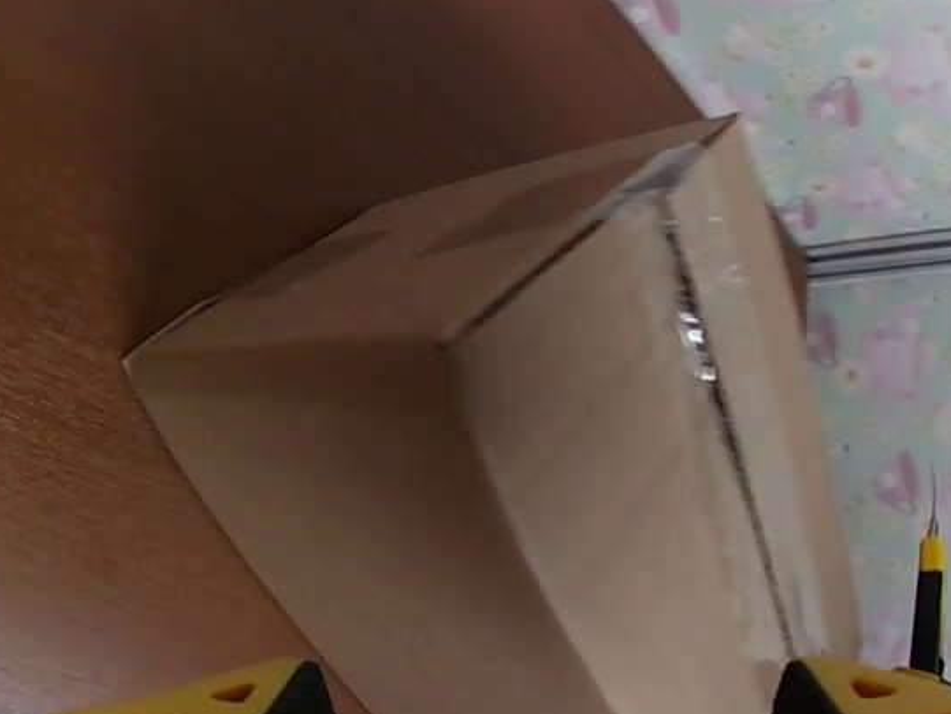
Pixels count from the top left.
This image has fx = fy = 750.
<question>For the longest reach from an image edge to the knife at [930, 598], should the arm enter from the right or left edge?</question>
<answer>left</answer>
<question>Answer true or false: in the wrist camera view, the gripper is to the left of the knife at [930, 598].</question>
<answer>true</answer>
